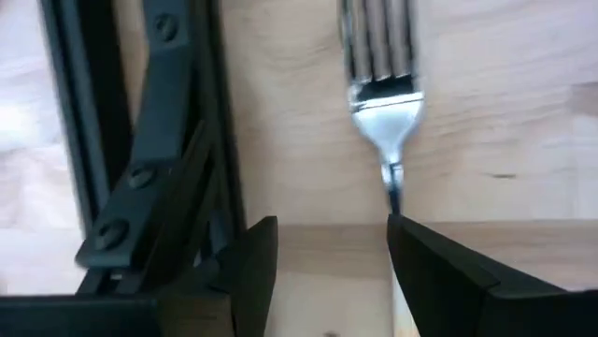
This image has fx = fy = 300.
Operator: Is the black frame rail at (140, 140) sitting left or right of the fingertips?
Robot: left
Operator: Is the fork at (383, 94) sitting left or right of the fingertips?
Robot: right
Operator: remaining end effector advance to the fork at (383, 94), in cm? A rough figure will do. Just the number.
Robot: 1
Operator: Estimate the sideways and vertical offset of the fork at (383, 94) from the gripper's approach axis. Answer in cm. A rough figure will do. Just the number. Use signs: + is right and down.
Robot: [2, -4]
